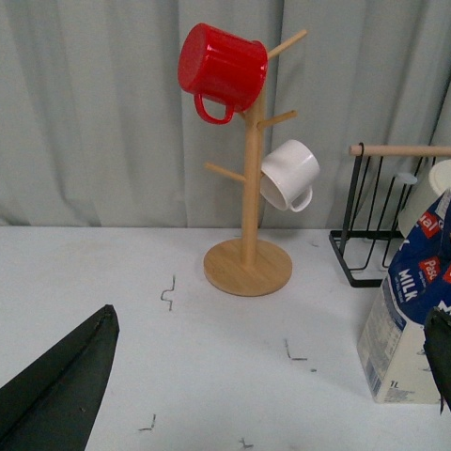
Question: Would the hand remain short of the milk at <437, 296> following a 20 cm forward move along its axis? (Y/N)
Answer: N

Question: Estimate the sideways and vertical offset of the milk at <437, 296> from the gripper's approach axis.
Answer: 14.4 cm to the right / 10.9 cm down

